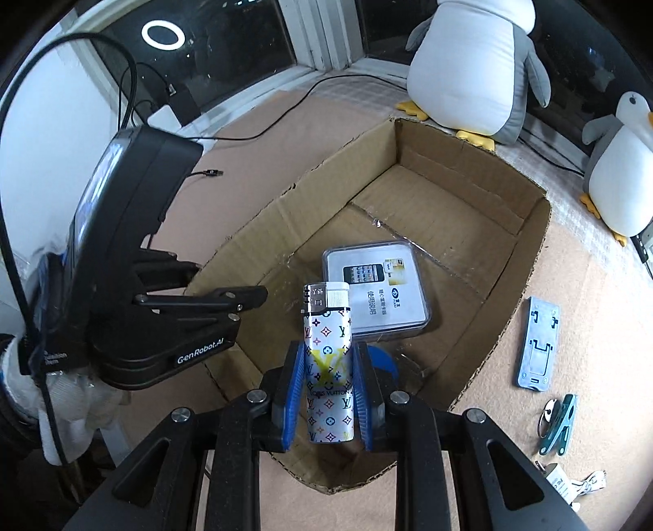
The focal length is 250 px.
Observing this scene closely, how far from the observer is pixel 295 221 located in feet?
0.67

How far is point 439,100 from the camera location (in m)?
0.24

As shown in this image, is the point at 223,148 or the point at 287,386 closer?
the point at 287,386

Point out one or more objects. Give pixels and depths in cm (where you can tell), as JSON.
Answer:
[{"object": "blue-grey flat bracket", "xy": [537, 343], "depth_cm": 15.0}, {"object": "open cardboard box", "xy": [527, 253], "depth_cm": 14.2}, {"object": "blue round lid", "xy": [386, 360], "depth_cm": 15.8}, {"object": "white patterned lighter", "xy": [329, 360], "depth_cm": 11.7}, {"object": "clear plastic case", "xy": [378, 292]}]

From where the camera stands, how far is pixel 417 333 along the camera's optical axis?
17.0 cm

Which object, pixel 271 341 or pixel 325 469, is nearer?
pixel 325 469

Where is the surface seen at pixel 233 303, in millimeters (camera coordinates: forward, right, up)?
(156, -61, -13)

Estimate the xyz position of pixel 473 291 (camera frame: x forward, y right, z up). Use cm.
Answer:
(18.1, 11.9, -0.6)

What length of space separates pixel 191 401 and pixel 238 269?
132 millimetres

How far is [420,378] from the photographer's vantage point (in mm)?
165

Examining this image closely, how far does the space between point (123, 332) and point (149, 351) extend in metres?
0.01

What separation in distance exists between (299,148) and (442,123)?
0.20m

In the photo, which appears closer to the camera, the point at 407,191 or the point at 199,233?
the point at 407,191

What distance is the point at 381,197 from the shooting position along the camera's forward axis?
0.23m

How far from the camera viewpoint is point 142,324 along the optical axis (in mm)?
89

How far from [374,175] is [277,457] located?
253mm

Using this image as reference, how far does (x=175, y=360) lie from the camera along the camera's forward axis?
93 mm

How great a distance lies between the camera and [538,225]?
0.14 m
